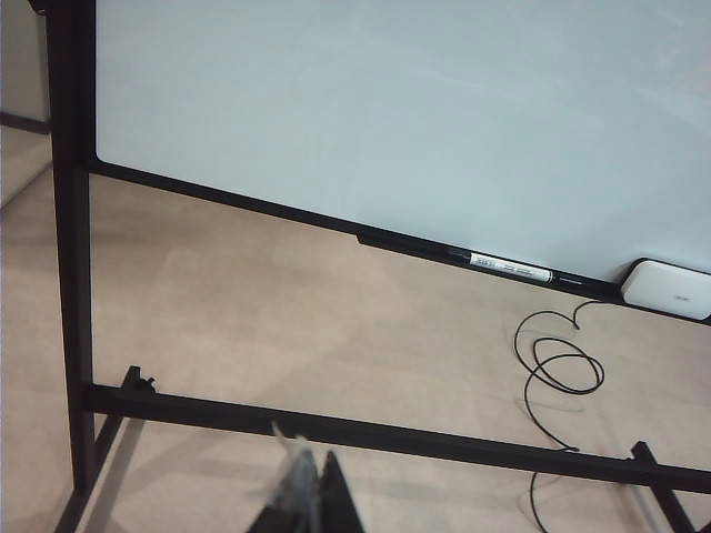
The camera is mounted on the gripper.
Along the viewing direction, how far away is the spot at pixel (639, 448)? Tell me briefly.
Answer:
The distance between the lens and the spot at pixel (639, 448) is 128.7 cm.
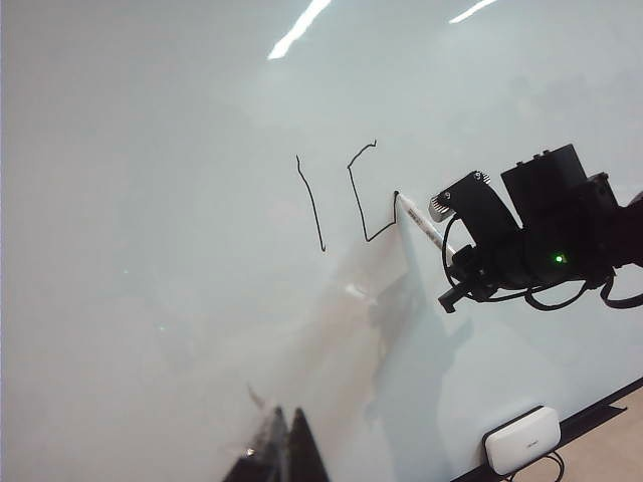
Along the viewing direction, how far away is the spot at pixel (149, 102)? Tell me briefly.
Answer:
The distance between the lens and the spot at pixel (149, 102) is 48.0 cm.
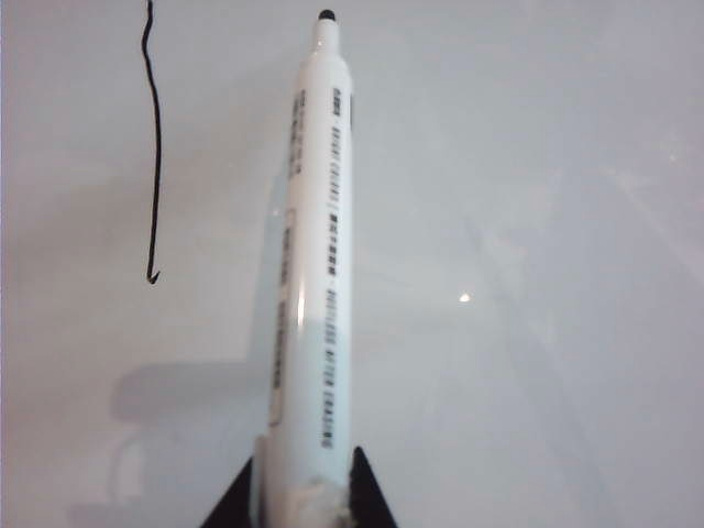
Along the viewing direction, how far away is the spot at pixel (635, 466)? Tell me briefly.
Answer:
The distance between the lens and the spot at pixel (635, 466) is 22.9 cm.
